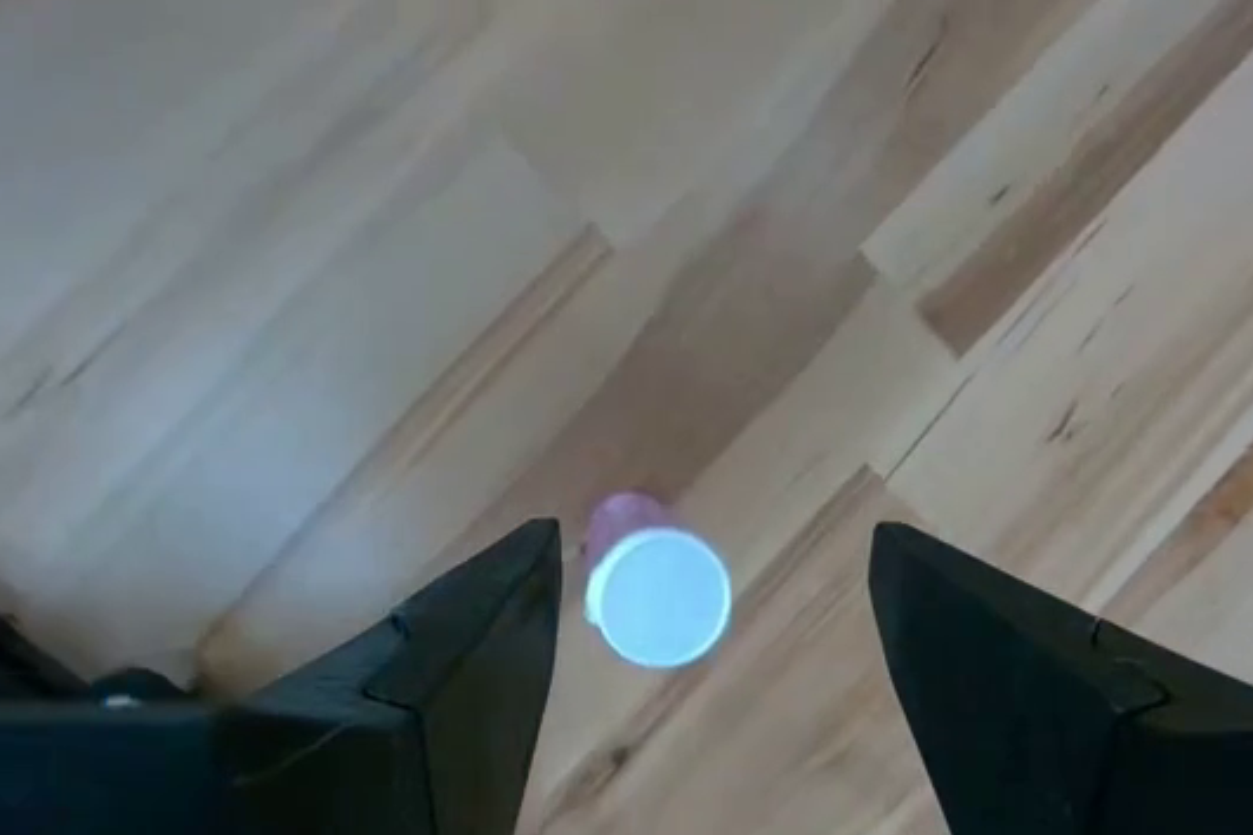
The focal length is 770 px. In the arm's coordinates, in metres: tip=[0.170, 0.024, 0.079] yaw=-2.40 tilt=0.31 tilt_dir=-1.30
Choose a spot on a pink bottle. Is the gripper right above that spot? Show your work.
Pink bottle: pixel (657, 593)
Going straight down, the gripper lands at: (642, 468)
Error right in the image: about -0.003 m
Error up in the image: about -0.020 m
Image right, in the arm's axes = (cos(yaw), sin(yaw)) = (cos(-2.40), sin(-2.40)) = (-0.737, -0.675)
Image up, in the arm's axes = (-sin(yaw), cos(yaw)) = (0.675, -0.737)
Move = error right * image right + error up * image up = -0.003 * (-0.737, -0.675) + (-0.020) * (0.675, -0.737) = (-0.011, 0.017) m
Target = tip + move = (0.170, 0.024) + (-0.011, 0.017) = (0.159, 0.041) m
Length of the move = sqrt((-0.011)^2 + 0.017^2) = 0.02025 m
Lined up (within 0.02 m)? 0.02025 >= 0.02, so no
